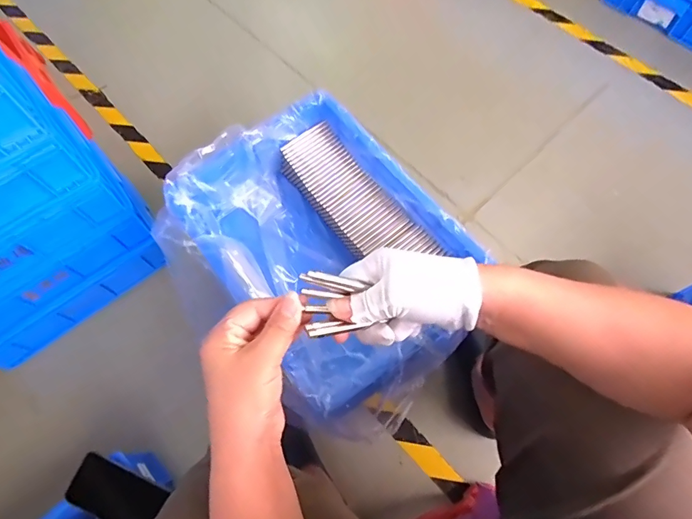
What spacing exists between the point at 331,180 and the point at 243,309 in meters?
0.408

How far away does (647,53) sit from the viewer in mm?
1096

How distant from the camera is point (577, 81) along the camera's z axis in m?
1.150

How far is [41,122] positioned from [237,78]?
0.644 metres

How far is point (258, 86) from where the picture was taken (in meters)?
1.141

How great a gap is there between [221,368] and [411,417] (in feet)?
1.855

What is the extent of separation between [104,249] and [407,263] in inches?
26.08

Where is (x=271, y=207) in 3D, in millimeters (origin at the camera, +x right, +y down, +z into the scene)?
(-127, -88, 732)

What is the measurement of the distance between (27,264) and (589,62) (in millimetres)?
1316

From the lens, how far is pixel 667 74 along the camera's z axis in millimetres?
1059

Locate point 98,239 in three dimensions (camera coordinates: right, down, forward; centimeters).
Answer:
(-43.7, -3.6, 75.3)

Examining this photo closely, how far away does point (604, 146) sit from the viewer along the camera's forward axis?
3.655 feet

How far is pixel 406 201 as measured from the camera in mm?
642

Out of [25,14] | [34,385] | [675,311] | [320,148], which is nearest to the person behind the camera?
[675,311]

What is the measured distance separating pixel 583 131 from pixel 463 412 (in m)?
0.799

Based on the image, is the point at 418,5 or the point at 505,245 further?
the point at 418,5

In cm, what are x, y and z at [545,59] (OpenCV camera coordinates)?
(53.7, -53.8, 117.9)

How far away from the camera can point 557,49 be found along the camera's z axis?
1.148 m

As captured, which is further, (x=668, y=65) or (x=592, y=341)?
(x=668, y=65)

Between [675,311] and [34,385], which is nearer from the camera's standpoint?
[675,311]

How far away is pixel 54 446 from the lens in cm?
77.6

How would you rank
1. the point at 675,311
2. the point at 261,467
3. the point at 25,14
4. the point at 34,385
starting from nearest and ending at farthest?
1. the point at 261,467
2. the point at 675,311
3. the point at 34,385
4. the point at 25,14

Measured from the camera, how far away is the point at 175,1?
1.016 metres
